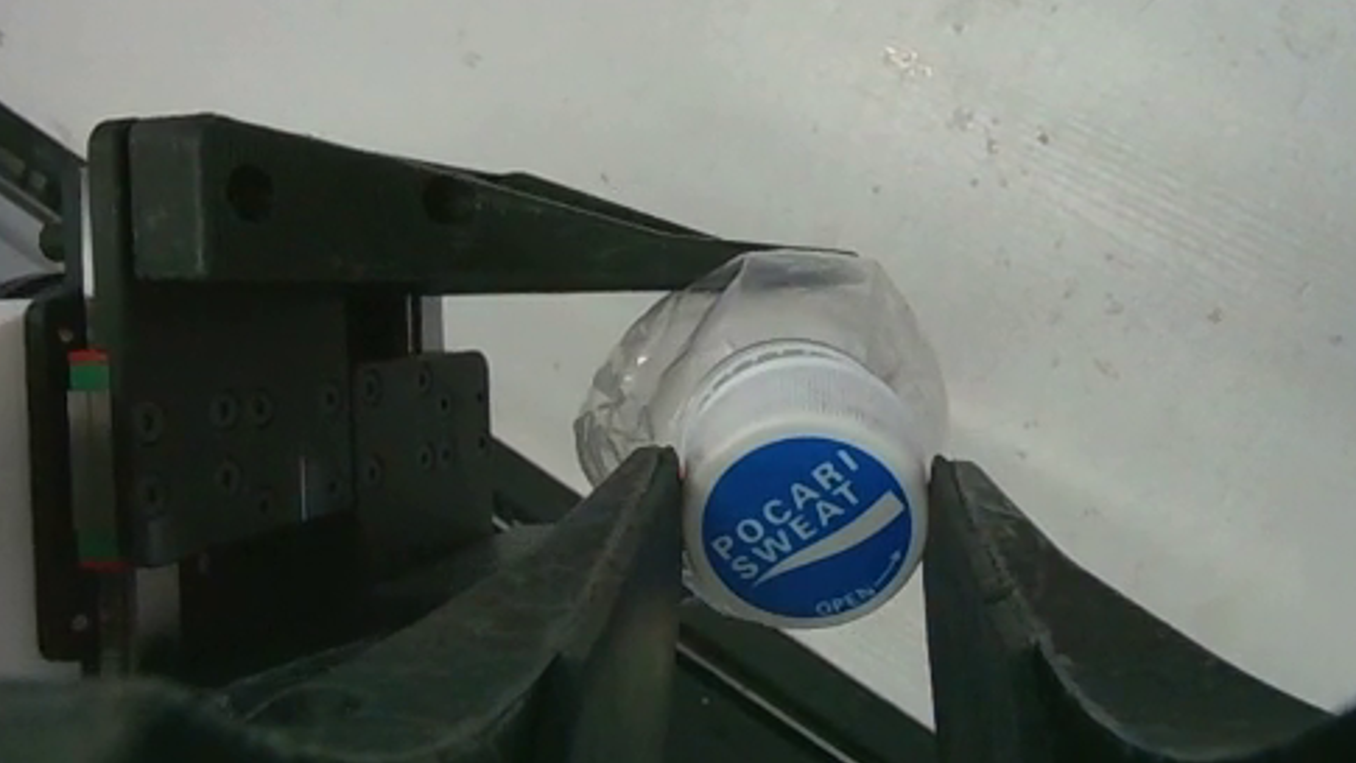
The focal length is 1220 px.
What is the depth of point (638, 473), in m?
0.13
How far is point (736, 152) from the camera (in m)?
0.51
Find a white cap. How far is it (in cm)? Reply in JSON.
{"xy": [803, 454], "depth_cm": 13.9}
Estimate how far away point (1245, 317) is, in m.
0.45
